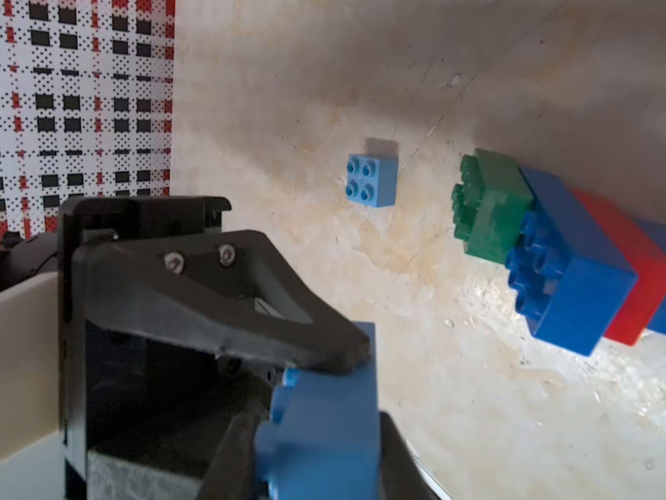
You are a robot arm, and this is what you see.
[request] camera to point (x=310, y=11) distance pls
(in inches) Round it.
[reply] Approximately 14 in
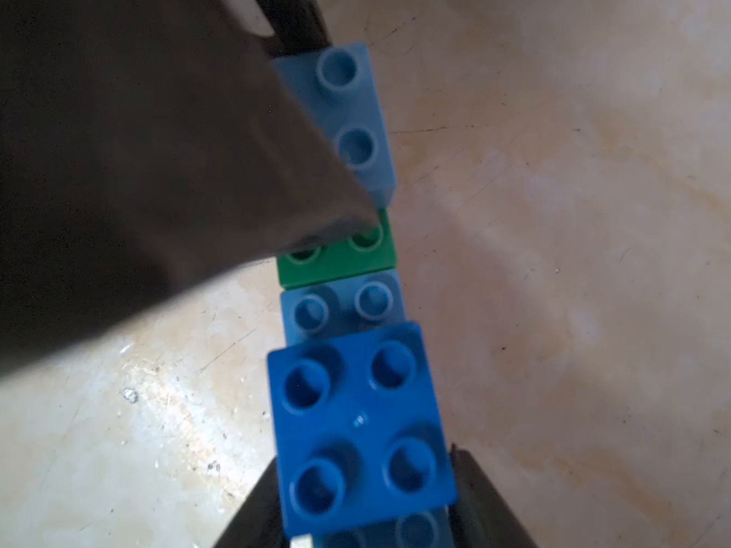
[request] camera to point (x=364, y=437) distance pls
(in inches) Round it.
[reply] Approximately 3 in
